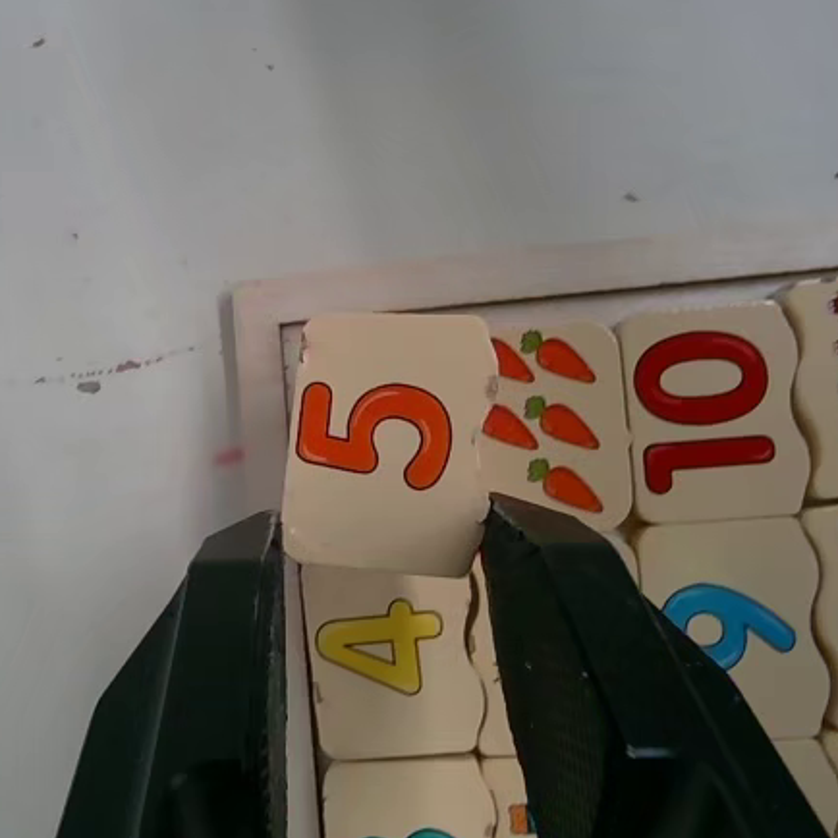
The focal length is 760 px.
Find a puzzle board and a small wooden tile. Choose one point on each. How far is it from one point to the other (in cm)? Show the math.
Puzzle board: pixel (578, 358), depth ≈ 12.7 cm
Small wooden tile: pixel (412, 821), depth ≈ 12.5 cm
Gap in the image plane ≈ 8.2 cm
Depth gap = 12.7 - 12.5 = 0.2 cm
Straight-line distance = √(gap in the image plane² + depth gap²) = √(8.2² + 0.2²) = 8.2 cm
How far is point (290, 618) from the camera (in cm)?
13.1
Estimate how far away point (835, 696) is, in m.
0.12
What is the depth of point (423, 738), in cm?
12.6
